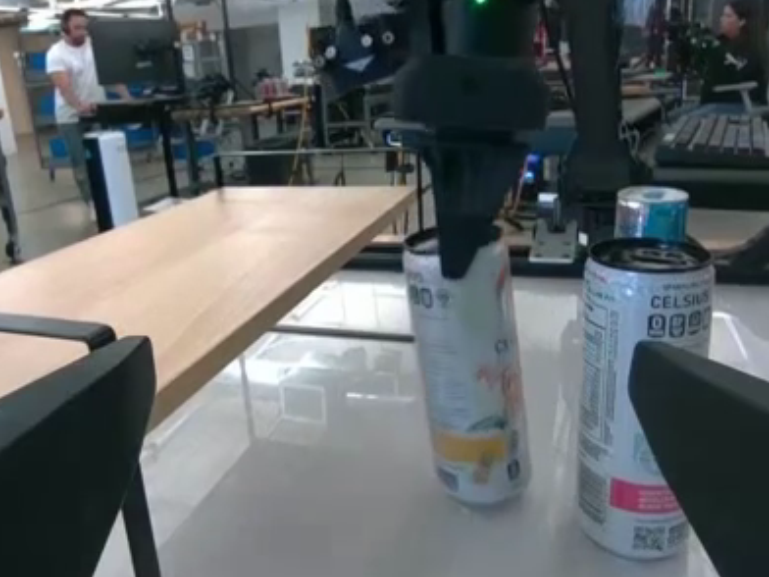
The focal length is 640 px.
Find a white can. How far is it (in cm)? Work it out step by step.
Pixel: (460, 307)
Endpoints: (423, 371), (518, 359)
Apparent size = √((518 − 423)² + (371 − 359)²) = 96 px
True size ≈ 5.3 cm
Depth = focal length × true size ÷ apparent size = 640 × 5.3 ÷ 96 = 35.3 cm
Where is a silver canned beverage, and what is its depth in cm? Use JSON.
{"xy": [652, 209], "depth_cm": 31.8}
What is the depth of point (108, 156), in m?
2.360
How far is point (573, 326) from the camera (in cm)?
60.6
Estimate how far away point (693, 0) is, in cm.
361.2
